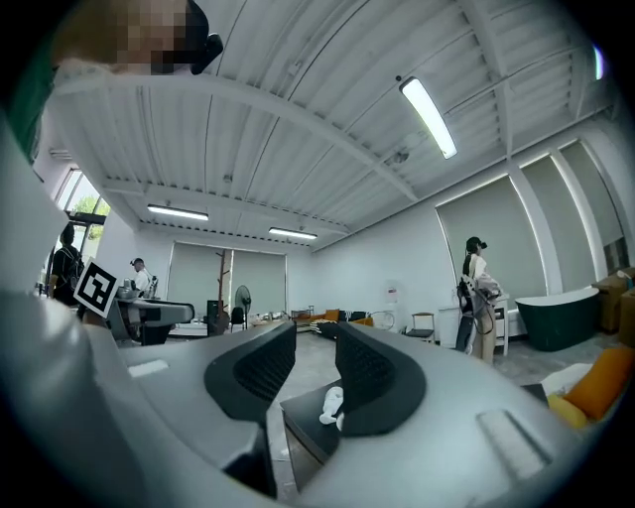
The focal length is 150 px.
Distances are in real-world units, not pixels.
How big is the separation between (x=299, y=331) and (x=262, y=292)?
1.638 meters

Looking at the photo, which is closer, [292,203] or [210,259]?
[292,203]

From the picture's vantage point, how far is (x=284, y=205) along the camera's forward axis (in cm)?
292.3

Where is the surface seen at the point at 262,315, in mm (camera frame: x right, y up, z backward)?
(-1494, -2028, -4188)

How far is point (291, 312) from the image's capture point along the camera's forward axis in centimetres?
449.8

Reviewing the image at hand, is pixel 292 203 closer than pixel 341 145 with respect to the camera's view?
No

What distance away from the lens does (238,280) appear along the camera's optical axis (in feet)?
13.537

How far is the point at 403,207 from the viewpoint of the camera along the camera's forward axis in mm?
2755

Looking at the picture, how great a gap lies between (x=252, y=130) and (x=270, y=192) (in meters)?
1.194

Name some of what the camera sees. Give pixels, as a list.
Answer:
- bottle [329, 404]

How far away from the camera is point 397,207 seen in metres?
2.864

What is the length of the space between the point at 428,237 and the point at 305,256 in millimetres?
3815

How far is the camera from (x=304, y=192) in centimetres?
259.7

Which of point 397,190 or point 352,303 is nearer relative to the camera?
point 397,190

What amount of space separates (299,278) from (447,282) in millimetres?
4086

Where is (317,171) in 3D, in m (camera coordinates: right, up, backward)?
(0.077, 1.165, -2.124)

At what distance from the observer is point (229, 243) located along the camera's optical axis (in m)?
4.115

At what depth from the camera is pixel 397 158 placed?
1.438m
